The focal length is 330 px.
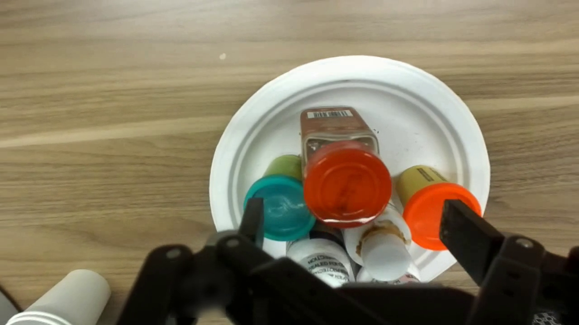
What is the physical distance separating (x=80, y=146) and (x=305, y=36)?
20.0 centimetres

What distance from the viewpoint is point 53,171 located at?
27.9 cm

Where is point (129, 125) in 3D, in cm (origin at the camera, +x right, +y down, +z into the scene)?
(-12.8, -3.1, 26.3)

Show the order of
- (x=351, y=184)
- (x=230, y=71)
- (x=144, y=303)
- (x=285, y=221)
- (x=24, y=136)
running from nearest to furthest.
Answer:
(x=144, y=303), (x=351, y=184), (x=285, y=221), (x=230, y=71), (x=24, y=136)

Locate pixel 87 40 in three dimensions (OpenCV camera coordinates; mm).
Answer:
(-148, -90, 241)

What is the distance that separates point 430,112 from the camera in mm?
241

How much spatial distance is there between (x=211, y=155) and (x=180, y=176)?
3.4cm

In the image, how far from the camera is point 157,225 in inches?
11.67

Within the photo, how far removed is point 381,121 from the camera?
25.6cm

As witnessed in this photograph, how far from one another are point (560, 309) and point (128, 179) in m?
0.286

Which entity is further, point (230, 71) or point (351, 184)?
point (230, 71)

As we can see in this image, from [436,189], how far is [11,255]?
37.6 cm

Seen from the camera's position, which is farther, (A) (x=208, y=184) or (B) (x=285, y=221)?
(A) (x=208, y=184)

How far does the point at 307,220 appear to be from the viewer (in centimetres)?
22.7

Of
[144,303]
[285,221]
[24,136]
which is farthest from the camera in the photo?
[24,136]

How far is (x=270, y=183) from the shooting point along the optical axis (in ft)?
0.721

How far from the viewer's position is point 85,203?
290mm

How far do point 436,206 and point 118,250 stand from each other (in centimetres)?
27.5

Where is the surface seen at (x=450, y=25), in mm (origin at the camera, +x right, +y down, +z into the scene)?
(112, -98, 233)

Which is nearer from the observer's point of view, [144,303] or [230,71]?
[144,303]

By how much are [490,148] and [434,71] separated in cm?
8.0

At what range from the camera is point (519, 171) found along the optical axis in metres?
0.272

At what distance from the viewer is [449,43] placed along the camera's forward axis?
0.237 meters
